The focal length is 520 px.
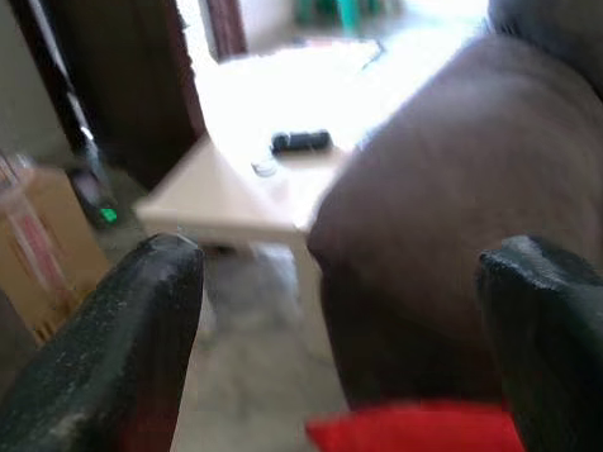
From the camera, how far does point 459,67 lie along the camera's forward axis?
30.17 inches

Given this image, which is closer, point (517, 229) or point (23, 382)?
point (23, 382)

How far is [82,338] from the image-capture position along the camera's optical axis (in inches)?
2.51

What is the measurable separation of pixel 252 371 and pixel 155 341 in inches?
39.80

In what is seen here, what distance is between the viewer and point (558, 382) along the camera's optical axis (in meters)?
0.07

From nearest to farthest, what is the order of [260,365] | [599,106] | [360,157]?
[360,157]
[599,106]
[260,365]

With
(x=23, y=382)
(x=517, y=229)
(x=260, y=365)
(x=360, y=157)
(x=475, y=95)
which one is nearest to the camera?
(x=23, y=382)

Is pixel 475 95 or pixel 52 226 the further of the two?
pixel 52 226

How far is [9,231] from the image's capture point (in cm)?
86.3

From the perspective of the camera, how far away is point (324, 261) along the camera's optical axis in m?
0.51

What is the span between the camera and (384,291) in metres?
0.48

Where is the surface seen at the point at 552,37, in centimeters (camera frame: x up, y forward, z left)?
(29.7, 79.5, -39.5)

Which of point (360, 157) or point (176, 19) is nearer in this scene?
point (360, 157)

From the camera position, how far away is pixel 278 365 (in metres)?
1.04

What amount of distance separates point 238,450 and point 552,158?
0.71 meters

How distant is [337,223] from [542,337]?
0.42 meters

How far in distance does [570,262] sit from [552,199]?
19.09 inches

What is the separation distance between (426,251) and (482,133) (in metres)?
0.18

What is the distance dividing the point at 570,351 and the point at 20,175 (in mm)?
1009

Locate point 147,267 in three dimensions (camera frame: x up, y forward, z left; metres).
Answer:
(-0.007, 0.081, 0.025)

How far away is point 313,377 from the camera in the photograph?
3.305 feet

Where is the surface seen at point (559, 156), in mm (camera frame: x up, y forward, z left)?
(79, 577, -294)

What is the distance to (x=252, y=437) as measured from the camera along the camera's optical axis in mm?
923
